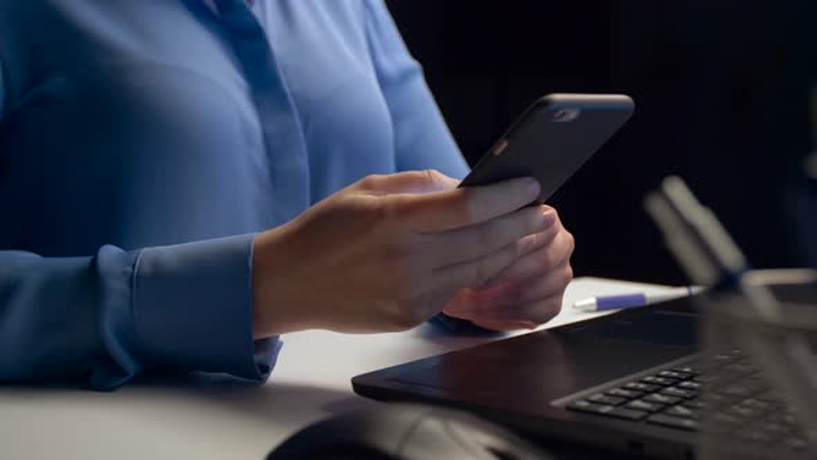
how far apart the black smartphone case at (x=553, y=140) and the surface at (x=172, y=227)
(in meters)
0.297 meters
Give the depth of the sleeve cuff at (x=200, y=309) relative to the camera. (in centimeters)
72.6 centimeters
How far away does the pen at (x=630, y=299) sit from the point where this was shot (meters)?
0.971 meters
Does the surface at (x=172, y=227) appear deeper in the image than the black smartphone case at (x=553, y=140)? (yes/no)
yes
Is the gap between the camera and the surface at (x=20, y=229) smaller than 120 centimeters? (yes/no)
yes
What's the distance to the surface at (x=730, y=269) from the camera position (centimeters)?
42.5 centimeters
